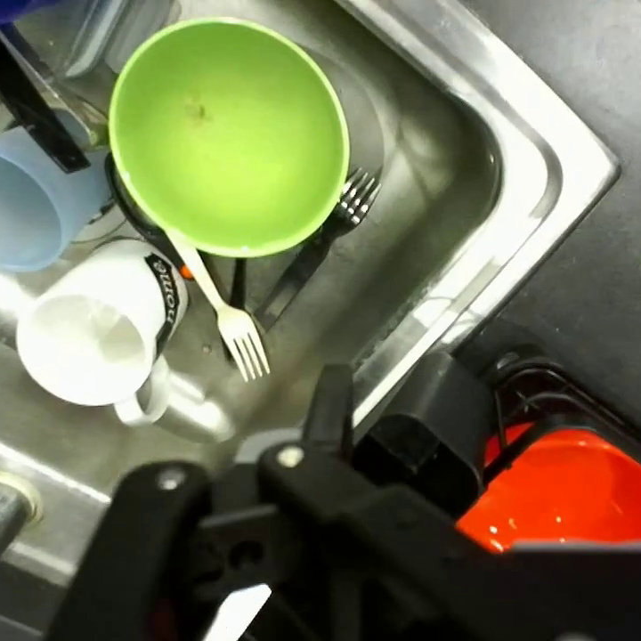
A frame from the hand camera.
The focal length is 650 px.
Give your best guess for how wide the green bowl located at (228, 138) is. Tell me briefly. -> Around 143 mm, I'd say.
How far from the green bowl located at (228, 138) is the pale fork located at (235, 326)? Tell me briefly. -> 161 mm or so.
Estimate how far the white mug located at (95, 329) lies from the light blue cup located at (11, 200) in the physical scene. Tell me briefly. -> Roughly 109 mm in a straight line.
